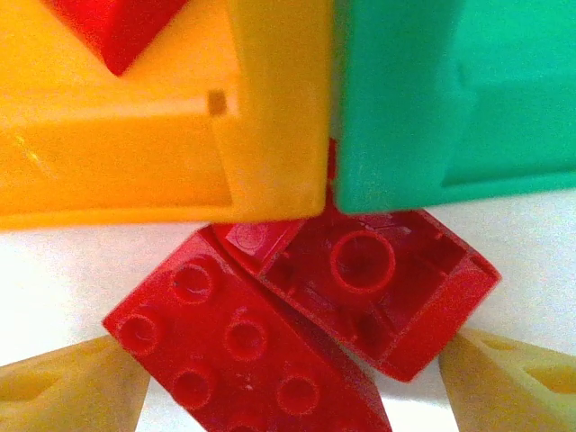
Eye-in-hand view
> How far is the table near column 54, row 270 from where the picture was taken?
9.8 centimeters or so.
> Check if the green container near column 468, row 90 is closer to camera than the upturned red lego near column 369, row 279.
yep
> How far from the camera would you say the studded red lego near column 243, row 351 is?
Approximately 7.5 centimeters.
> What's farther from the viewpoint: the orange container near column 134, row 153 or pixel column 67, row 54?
Pixel column 67, row 54 lies farther out.
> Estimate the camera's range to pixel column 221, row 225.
Close to 7.6 centimeters.
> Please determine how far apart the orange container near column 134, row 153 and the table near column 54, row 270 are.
Approximately 6.8 centimeters.
